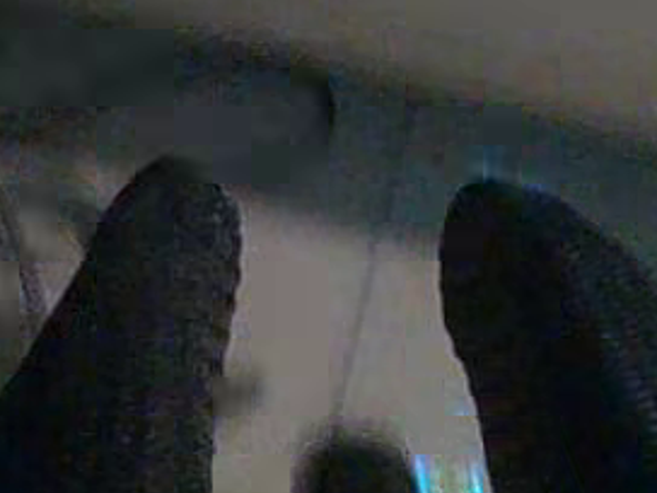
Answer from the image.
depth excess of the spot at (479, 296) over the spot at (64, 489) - 1.3 in
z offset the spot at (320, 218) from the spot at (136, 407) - 21.9 in
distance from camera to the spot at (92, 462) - 2.5 in
